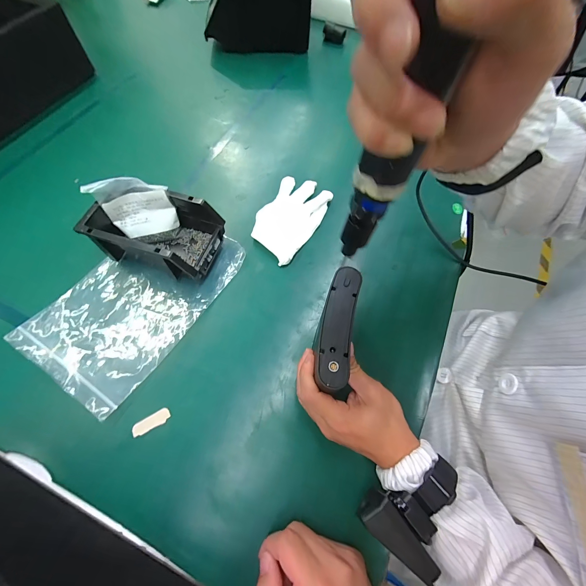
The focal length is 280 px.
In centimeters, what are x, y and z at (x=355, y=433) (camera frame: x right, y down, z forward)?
(5.9, 13.2, 26.6)

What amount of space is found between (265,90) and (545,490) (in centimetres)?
77.6

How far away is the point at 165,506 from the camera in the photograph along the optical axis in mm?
289

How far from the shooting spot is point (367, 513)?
25.0 centimetres

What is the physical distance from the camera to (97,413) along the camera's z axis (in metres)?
0.316

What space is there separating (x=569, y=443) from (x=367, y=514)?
16.6cm

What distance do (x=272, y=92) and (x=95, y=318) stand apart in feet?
1.928

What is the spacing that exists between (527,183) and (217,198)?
42.2cm

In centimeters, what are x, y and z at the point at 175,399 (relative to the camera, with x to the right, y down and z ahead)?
(-14.0, 12.7, 33.8)

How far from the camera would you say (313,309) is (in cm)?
39.7

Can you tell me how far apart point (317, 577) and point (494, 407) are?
0.716 ft

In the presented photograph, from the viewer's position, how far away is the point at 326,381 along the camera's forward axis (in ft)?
0.826

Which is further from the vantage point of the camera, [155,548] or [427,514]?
[155,548]

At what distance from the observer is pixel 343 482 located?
30.7cm

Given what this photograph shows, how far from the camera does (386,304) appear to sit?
0.403 m

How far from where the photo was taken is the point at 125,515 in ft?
0.937

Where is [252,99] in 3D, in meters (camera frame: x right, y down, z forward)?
(-0.087, -0.412, 0.605)

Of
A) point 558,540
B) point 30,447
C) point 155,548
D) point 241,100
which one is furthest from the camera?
point 241,100

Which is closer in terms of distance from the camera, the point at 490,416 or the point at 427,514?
the point at 427,514

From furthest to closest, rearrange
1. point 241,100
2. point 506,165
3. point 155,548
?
point 241,100, point 155,548, point 506,165

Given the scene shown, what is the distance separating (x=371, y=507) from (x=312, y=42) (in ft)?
3.182

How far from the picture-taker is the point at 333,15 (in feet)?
2.507

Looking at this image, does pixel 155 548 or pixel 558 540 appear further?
pixel 155 548
